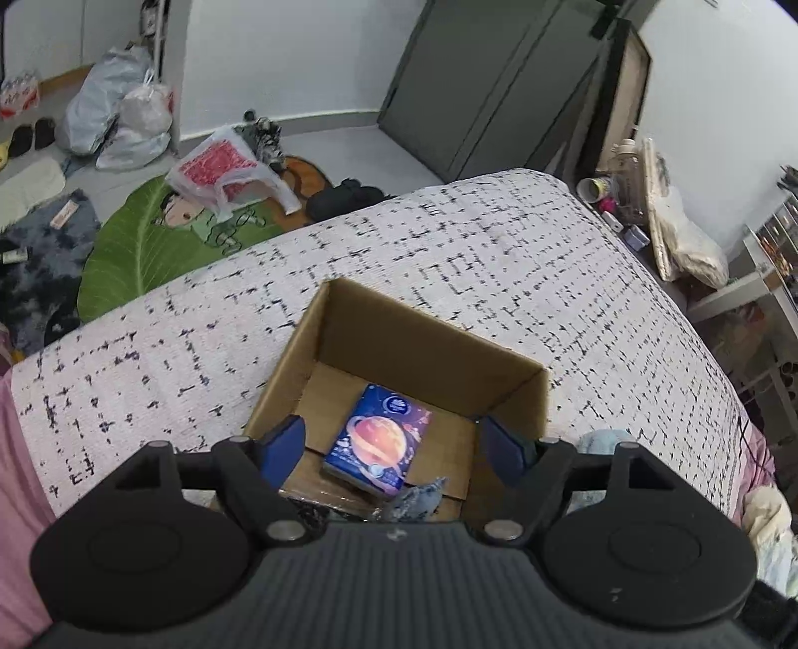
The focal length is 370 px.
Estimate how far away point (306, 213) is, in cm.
101.3
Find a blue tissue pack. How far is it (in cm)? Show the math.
Pixel: (372, 454)
Opposite edges: (345, 424), (412, 457)
Apparent size = sqrt((412 - 345)^2 + (457 - 424)^2) = 75 px
True size: about 5.0 cm
Depth = focal length * true size / apparent size = 370 * 5.0 / 75 = 24.7 cm
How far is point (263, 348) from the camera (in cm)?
27.6
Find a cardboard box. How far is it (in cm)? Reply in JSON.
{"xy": [355, 336], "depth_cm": 25.7}
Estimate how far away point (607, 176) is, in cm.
78.7
